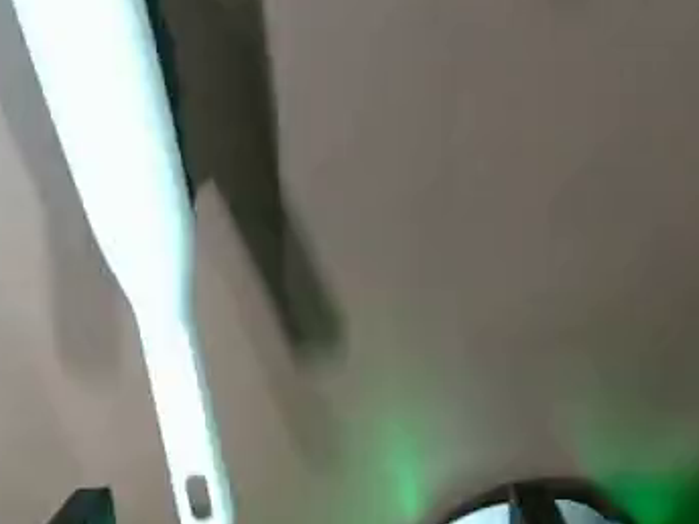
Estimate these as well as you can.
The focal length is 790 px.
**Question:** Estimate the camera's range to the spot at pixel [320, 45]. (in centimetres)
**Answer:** about 29.9 cm

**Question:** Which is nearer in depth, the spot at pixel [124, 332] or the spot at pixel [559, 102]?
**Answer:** the spot at pixel [559, 102]

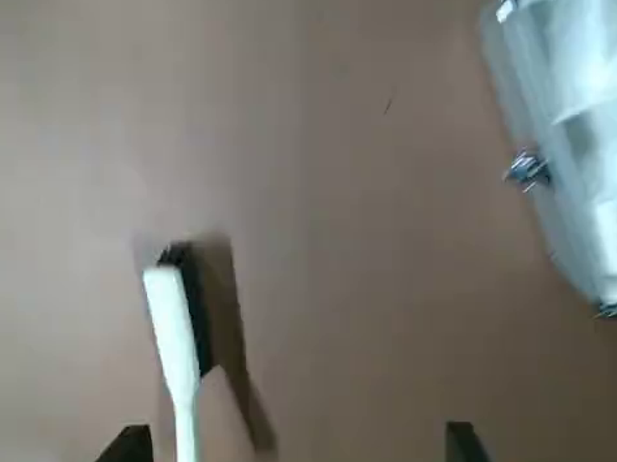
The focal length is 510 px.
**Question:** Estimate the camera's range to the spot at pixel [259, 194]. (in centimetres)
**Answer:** about 50.9 cm

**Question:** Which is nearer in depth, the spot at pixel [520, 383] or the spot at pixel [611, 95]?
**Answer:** the spot at pixel [611, 95]

